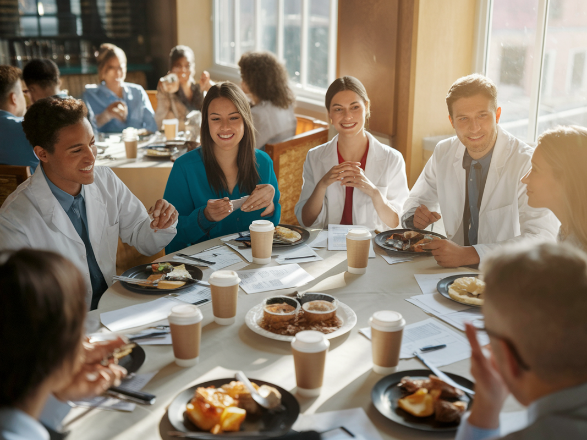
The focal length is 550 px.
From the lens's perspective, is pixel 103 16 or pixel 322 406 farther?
pixel 103 16

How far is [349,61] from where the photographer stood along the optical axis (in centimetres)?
428

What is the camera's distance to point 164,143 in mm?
4280

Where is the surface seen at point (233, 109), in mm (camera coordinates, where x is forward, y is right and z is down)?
(2624, -286, -527)

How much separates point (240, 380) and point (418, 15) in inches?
119

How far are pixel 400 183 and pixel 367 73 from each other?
4.76 feet

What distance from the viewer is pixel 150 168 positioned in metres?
3.71

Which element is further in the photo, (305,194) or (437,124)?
(437,124)

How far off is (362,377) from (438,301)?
20.3 inches

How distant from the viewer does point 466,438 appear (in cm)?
101

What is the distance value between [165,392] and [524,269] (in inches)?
32.9

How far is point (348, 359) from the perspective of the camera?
1408 mm

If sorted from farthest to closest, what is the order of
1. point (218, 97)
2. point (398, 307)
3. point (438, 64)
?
1. point (438, 64)
2. point (218, 97)
3. point (398, 307)

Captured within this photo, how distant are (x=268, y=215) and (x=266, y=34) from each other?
4311 millimetres

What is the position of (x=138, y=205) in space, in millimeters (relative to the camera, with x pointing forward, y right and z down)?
(2417, -681, -64)

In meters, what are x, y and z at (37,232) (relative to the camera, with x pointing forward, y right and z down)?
(2.02, -0.94, 0.05)

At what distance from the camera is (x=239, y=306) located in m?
1.72

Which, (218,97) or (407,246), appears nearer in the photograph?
(407,246)

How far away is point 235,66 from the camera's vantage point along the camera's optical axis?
731cm

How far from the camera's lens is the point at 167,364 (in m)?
1.39

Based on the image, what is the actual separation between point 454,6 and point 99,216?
8.94 feet

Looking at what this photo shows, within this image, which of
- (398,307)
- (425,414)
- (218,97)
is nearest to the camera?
(425,414)

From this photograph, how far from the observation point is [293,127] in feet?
14.1
